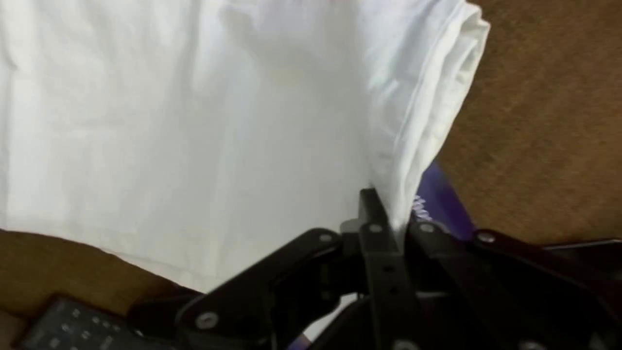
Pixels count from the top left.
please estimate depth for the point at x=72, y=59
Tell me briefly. 8.8 inches or so.
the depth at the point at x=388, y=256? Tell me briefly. Roughly 4.0 inches.
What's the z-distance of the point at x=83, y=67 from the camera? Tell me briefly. Somewhere near 8.8 inches.
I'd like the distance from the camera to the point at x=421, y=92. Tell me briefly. Roughly 5.6 inches from the viewpoint.
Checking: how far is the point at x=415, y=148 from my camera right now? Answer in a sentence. I'd estimate 5.8 inches.
